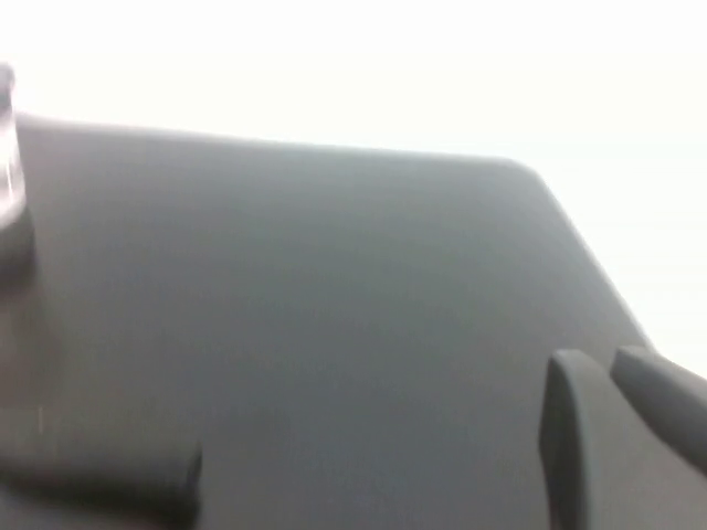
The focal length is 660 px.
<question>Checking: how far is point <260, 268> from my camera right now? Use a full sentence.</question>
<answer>Point <260, 268> has a depth from the camera of 43.5 centimeters.</answer>
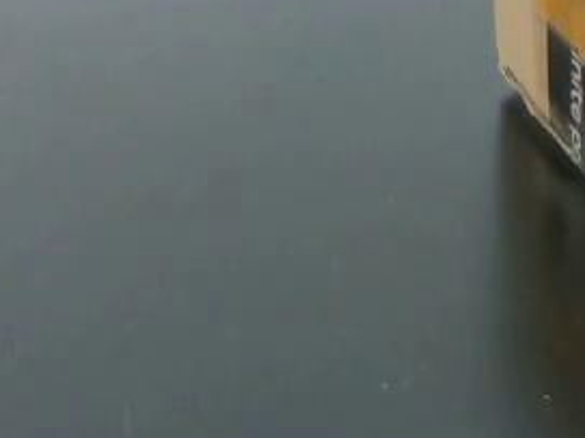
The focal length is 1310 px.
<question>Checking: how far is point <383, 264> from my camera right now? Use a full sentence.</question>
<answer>Point <383, 264> has a depth from the camera of 34.8 centimeters.</answer>
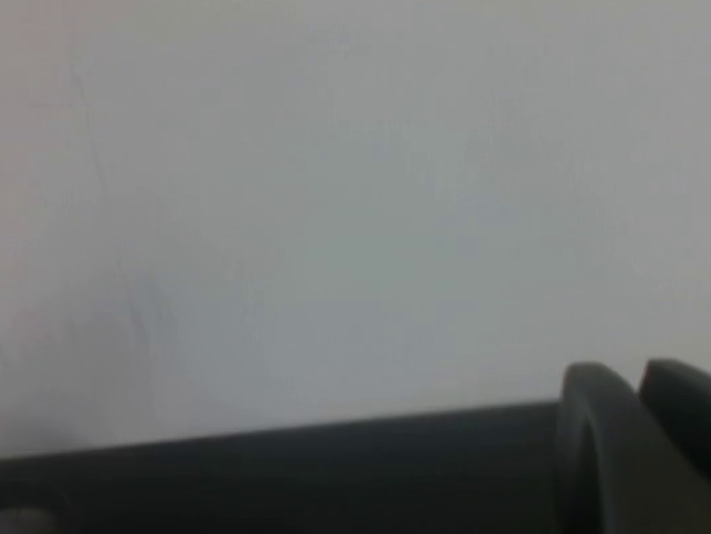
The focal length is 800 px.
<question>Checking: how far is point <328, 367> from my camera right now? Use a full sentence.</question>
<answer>Point <328, 367> has a depth from the camera of 65.8 centimeters.</answer>
